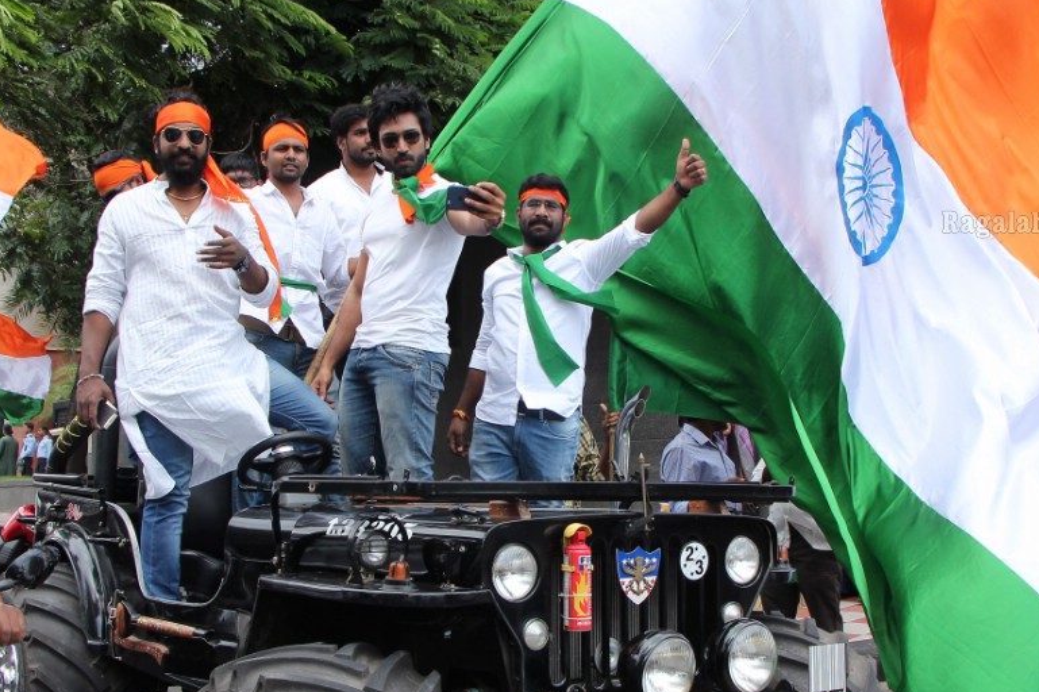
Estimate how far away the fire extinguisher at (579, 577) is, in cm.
389.6
